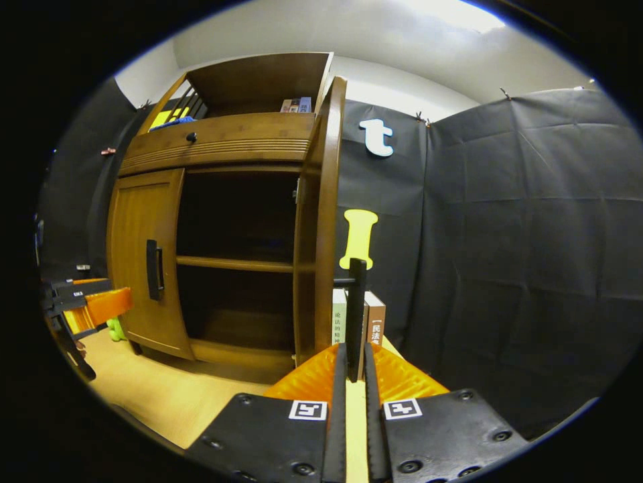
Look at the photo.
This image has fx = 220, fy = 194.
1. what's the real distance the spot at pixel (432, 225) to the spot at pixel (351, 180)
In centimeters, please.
They're about 50.6 cm apart.
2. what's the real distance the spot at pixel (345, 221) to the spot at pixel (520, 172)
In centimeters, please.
They're about 86.0 cm apart.
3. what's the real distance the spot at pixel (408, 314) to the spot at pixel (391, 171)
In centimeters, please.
They're about 93.0 cm apart.
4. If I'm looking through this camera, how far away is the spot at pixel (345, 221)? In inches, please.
It's 41.7 in away.
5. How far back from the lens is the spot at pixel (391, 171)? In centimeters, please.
That's 108.4 cm.
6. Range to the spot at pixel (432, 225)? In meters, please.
Somewhere near 1.029 m.
